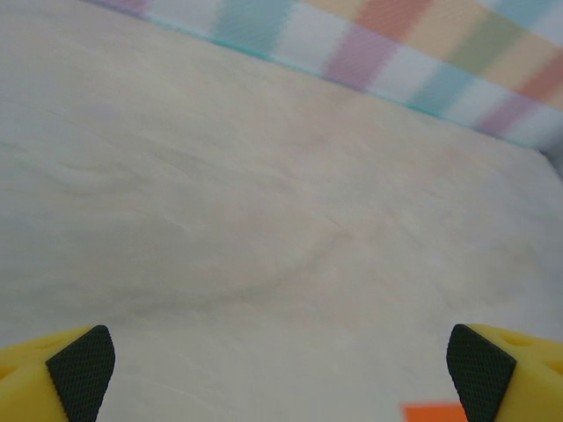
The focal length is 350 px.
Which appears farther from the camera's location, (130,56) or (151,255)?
(130,56)

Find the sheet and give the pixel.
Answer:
(431, 413)

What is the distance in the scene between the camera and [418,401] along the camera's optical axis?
29.8 centimetres

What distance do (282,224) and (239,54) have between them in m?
0.265

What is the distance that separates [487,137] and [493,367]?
71.8cm

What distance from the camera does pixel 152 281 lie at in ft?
0.851

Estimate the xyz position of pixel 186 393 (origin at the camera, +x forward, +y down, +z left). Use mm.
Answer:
(229, 121, 60)

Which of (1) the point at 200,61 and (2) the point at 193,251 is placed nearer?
(2) the point at 193,251

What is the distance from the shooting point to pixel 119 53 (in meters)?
0.374

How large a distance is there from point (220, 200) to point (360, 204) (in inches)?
6.72

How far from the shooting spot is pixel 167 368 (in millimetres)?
233

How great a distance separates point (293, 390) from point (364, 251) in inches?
6.44

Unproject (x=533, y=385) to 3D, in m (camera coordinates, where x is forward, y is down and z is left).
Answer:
(0.063, 0.032, -0.048)

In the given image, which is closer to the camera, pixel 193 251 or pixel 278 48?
pixel 193 251

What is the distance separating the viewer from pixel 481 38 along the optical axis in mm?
517

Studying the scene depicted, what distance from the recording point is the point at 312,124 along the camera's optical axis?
0.449 meters

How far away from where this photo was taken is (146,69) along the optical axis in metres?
0.378

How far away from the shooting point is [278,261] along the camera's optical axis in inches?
12.42
